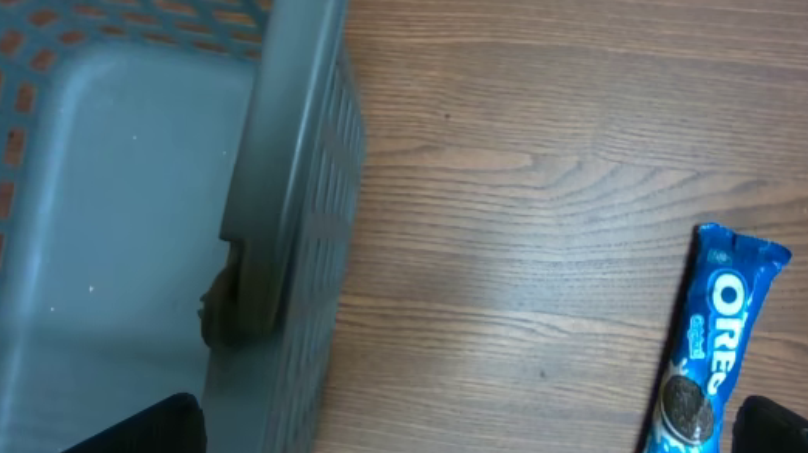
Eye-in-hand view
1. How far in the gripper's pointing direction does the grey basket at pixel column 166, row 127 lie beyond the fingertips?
About 31.7 cm.
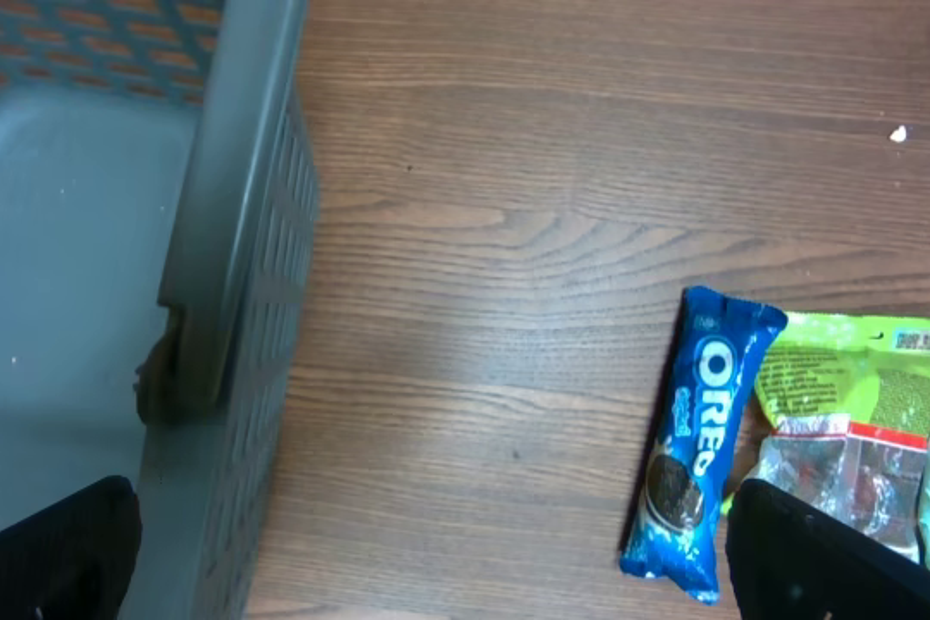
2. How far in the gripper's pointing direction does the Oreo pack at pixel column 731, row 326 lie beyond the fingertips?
About 25.3 cm.
